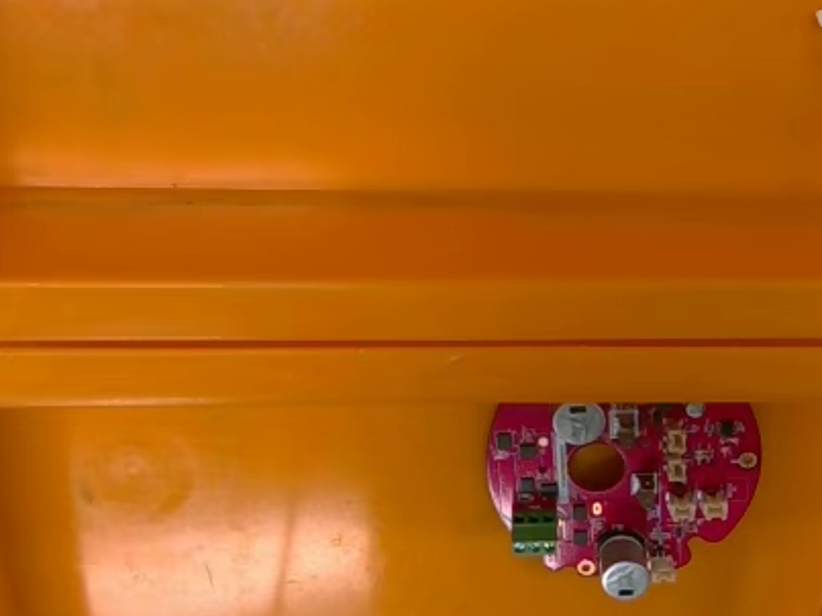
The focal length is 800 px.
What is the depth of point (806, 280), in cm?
19.2
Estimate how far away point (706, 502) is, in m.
0.269
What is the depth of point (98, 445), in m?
0.263
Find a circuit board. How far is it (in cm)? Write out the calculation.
Position in the image: (559, 488)
Edges: (492, 492), (753, 492)
Span in pixels = 753 − 492 = 261 px
Physical span ≈ 8.9 cm
Depth = focal length × physical span ÷ span in pixels = 800 × 8.9 ÷ 261 = 27.3 cm
